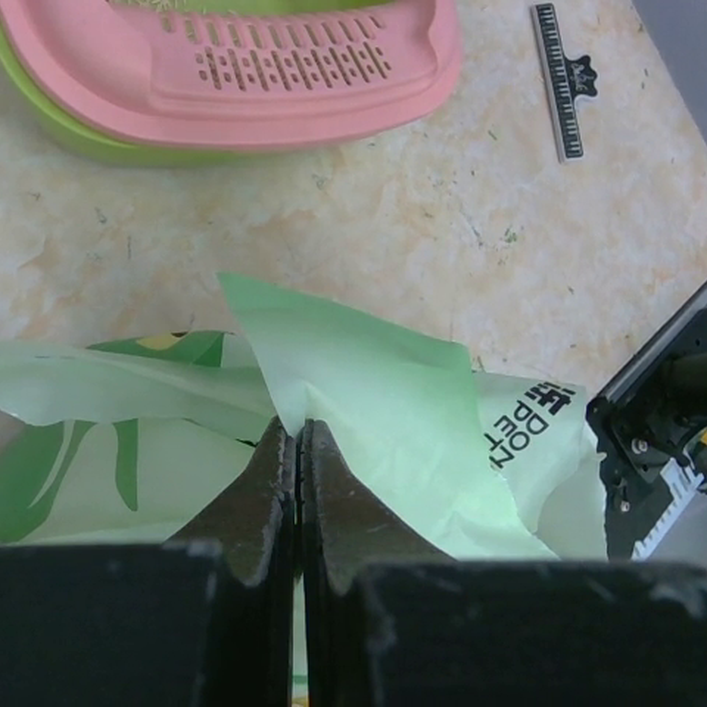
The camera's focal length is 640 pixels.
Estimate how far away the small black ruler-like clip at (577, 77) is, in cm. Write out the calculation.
Real size: about 4.7 cm
Edges: (546, 83), (597, 74)
Size in the image = sqrt((597 - 546)^2 + (83 - 74)^2) = 52 px
Distance from the camera = focal length * real size / size in the image = 640 * 4.7 / 52 = 57.8 cm
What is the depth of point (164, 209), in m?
0.396
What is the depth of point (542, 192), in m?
0.546
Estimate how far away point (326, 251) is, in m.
0.443
